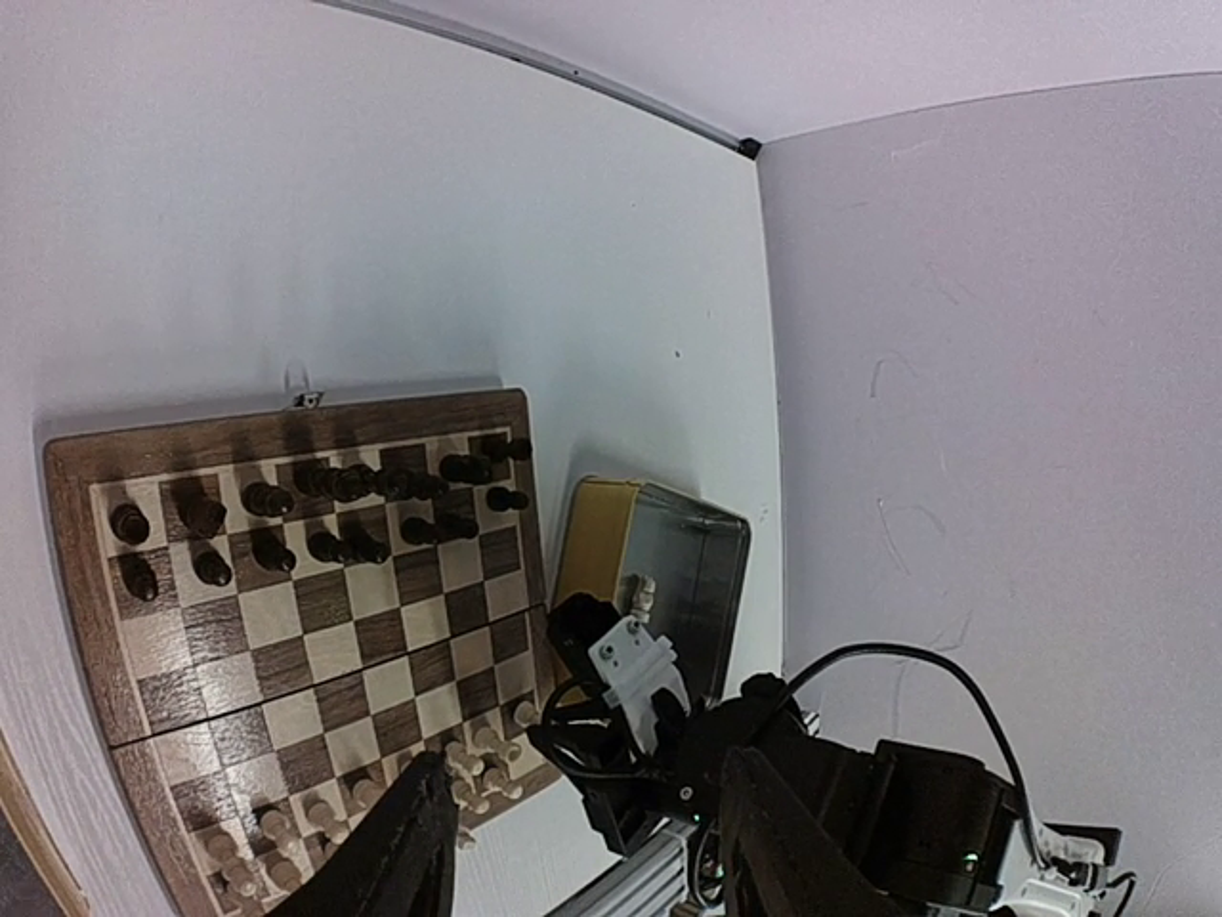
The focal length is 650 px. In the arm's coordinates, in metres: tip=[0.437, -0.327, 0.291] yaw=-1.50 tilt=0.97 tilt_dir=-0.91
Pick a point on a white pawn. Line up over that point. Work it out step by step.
White pawn: at (489, 744)
Going straight down, the gripper lands at: (170, 575)
Gap right in the image ~ 0.185 m
Gap up in the image ~ -0.124 m
Image right, in the arm's axes = (cos(yaw), sin(yaw)) = (cos(-1.50), sin(-1.50)) = (0.071, -0.997)
Image up, in the arm's axes = (-sin(yaw), cos(yaw)) = (0.997, 0.071)
Move = gap right * image right + gap up * image up = 0.185 * (0.071, -0.997) + (-0.124) * (0.997, 0.071) = (-0.110, -0.193) m
Target = tip + move = (0.437, -0.327) + (-0.110, -0.193) = (0.327, -0.520) m
Distance to move = sqrt((-0.110)**2 + (-0.193)**2) = 0.222 m
Lined up before the move (within 0.02 m)? 0.222 >= 0.02, so no
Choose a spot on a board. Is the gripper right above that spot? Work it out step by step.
Board: at (260, 692)
Going straight down, the gripper lands at: (170, 575)
Gap right in the image ~ 0.044 m
Gap up in the image ~ -0.064 m
Image right, in the arm's axes = (cos(yaw), sin(yaw)) = (cos(-1.50), sin(-1.50)) = (0.071, -0.997)
Image up, in the arm's axes = (-sin(yaw), cos(yaw)) = (0.997, 0.071)
Move = gap right * image right + gap up * image up = 0.044 * (0.071, -0.997) + (-0.064) * (0.997, 0.071) = (-0.061, -0.048) m
Target = tip + move = (0.437, -0.327) + (-0.061, -0.048) = (0.376, -0.375) m
Distance to move = sqrt((-0.061)**2 + (-0.048)**2) = 0.078 m
Lined up (within 0.02 m)? 0.078 >= 0.02, so no
